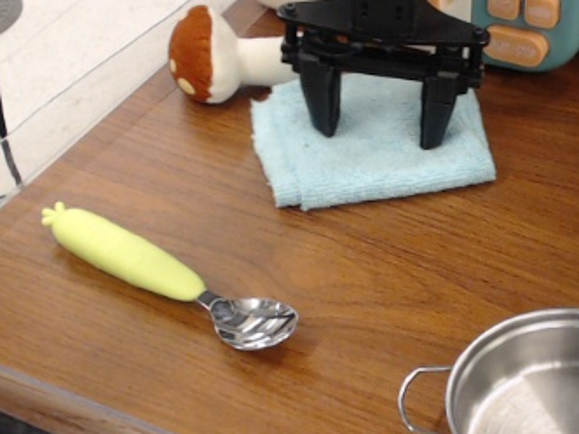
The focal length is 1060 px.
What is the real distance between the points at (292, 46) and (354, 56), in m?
0.03
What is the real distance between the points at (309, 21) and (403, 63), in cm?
5.1
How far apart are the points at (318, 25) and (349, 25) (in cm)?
1.5
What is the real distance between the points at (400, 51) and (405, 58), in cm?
0.6
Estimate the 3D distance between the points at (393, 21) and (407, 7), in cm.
1.1
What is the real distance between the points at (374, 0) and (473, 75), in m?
0.06
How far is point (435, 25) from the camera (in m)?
0.52
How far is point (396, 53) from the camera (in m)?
0.53
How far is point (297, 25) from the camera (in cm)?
52.4
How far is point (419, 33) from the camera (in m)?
0.52
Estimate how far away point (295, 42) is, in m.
0.53
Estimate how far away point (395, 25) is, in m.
0.51
